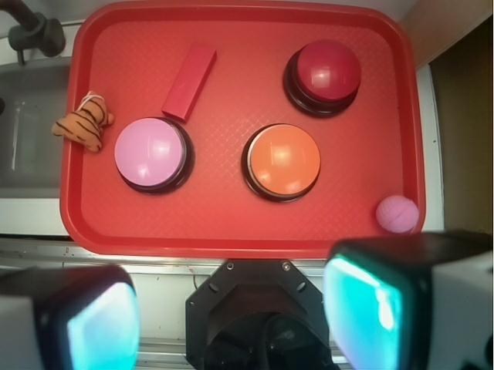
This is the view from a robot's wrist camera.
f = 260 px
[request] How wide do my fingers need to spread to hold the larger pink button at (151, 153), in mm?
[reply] Around 70 millimeters across.
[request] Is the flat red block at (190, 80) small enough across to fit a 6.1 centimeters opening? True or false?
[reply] True
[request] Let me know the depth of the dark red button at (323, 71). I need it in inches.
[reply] About 10.1 inches.
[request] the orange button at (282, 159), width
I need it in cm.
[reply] Around 7.9 centimeters across.
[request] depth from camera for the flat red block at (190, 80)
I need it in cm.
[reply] It's roughly 27.8 centimeters from the lens.
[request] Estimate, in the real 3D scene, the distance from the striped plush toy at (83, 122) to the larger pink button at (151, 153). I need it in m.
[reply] The distance is about 0.079 meters.
